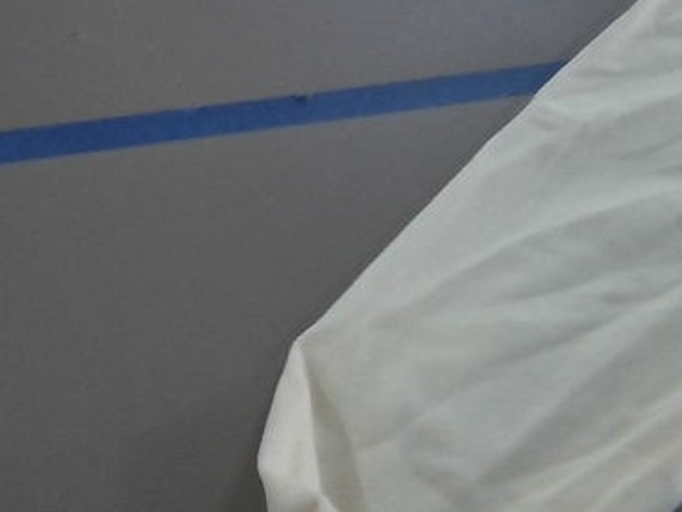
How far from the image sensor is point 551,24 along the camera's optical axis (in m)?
0.277

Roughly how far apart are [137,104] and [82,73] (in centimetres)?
1.8

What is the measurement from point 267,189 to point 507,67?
0.088 metres

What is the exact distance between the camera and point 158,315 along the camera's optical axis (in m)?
0.217

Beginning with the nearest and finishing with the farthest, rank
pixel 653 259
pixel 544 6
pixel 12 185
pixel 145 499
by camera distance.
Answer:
pixel 145 499 < pixel 12 185 < pixel 653 259 < pixel 544 6

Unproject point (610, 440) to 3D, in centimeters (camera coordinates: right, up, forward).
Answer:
(6.9, -4.7, 22.7)

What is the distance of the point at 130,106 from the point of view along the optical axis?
0.237m

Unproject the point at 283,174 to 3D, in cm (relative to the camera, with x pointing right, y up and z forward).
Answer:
(-1.6, 2.3, 23.9)

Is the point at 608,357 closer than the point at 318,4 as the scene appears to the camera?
Yes

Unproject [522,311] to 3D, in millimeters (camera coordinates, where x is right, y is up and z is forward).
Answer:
(48, -15, 235)

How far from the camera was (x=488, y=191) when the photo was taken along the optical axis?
24.5 cm

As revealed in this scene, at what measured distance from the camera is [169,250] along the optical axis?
0.224 m

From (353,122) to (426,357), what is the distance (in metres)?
0.072

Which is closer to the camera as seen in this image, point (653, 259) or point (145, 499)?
point (145, 499)

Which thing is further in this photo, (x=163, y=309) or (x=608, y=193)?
(x=608, y=193)

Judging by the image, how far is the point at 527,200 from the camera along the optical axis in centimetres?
24.7

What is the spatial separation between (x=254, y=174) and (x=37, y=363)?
0.248ft

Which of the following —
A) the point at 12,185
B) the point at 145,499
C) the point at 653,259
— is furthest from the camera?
the point at 653,259

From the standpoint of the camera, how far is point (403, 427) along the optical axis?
0.216 meters

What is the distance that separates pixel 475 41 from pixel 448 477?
134 mm

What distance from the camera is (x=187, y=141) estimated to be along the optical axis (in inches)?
9.32

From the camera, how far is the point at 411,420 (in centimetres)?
21.8

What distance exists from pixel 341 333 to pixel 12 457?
0.084 metres
